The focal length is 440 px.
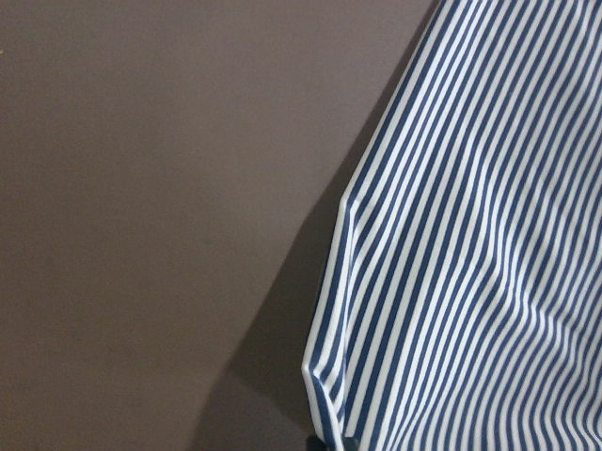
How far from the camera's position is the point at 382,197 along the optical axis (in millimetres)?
204

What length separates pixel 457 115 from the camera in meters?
0.22

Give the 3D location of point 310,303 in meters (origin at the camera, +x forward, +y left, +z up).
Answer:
(0.197, -0.004, -0.034)

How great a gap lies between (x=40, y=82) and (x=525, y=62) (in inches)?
9.14

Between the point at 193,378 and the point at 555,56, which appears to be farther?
the point at 555,56

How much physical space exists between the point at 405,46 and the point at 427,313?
129 mm

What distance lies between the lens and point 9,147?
179 mm

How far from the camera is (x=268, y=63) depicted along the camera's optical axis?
201mm

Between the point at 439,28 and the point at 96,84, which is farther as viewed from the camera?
the point at 439,28

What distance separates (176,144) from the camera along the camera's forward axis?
191 mm

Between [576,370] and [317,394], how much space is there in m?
0.14

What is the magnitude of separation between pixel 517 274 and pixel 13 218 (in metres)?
0.23

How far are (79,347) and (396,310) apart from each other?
0.445 feet

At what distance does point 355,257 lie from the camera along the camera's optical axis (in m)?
0.20

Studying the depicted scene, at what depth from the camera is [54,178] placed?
182mm

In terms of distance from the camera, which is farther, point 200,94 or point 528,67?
point 528,67

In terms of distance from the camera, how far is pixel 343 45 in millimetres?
208

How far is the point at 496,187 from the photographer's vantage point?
0.22 metres

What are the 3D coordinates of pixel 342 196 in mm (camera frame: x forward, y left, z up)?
(202, -19, 14)

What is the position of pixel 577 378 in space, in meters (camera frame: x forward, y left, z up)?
(0.220, -0.139, -0.076)

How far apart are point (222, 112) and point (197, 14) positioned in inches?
1.81
